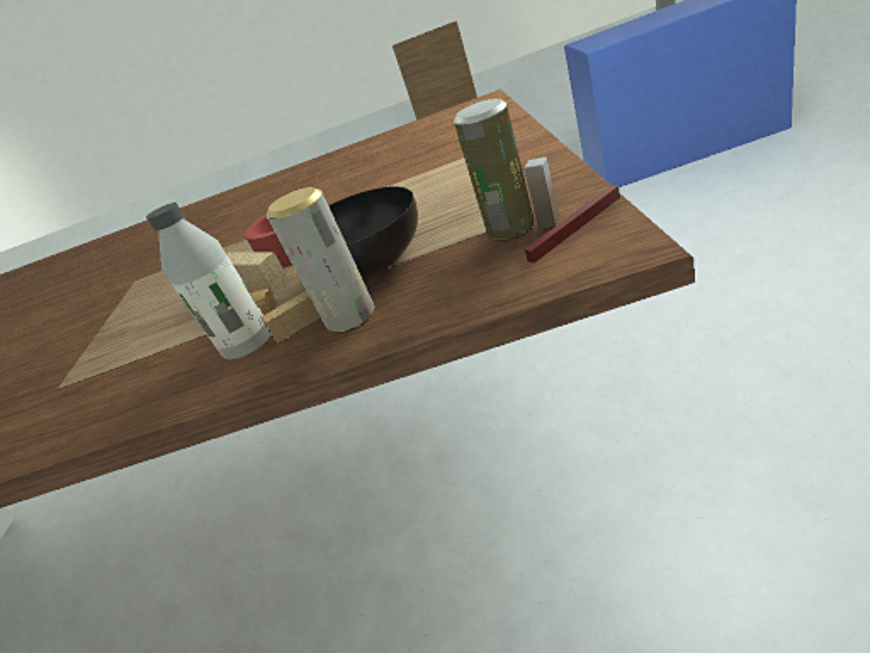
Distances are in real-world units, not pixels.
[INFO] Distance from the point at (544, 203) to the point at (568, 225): 0.037 m
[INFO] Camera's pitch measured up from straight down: 57°
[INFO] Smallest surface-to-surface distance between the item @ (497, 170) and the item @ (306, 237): 0.146 m
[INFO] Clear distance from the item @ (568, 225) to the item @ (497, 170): 0.037 m
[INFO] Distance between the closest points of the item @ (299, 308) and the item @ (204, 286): 0.007 m
